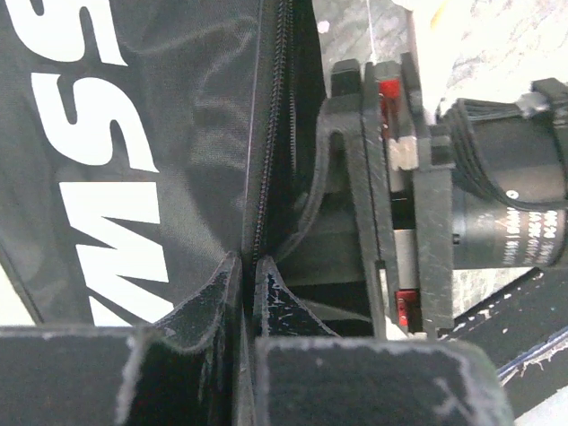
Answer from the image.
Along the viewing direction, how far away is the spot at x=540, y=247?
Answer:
Somewhere near 12.8 centimetres.
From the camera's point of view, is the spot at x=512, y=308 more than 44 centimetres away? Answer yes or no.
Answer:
No.
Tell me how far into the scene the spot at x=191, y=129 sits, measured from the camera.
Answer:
I'd estimate 16.7 centimetres.
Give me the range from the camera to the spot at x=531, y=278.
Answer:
It's roughly 29.7 centimetres from the lens.
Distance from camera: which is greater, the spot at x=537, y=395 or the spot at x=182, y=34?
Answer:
Farther: the spot at x=537, y=395
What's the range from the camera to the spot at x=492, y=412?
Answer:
That's 3.1 centimetres.
